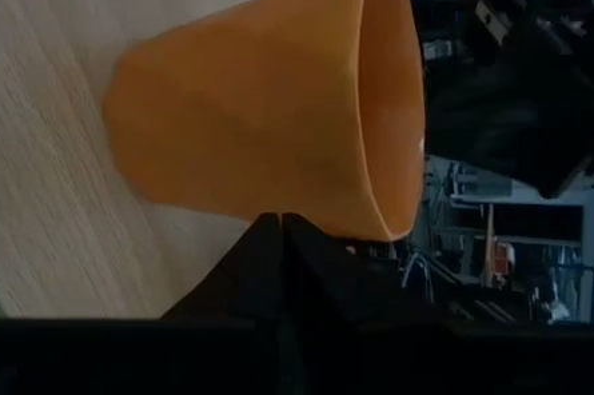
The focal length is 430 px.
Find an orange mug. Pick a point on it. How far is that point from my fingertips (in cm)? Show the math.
Where the fingertips would meet: at (282, 234), depth ≈ 11.0 cm
Orange mug: at (266, 102), depth ≈ 12.6 cm
Ahead = object depth - fingertip depth = 12.6 - 11.0 = 1.6 cm
Right of the fingertips ≈ -0.3 cm
Down from the fingertips ≈ -3.6 cm
Total distance = √(ahead² + right² + down²) = √(1.6² + (-0.3)² + (-3.6)²) = 4.0 cm
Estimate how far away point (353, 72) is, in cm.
10.9
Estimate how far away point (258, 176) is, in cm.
14.0
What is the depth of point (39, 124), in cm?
15.1
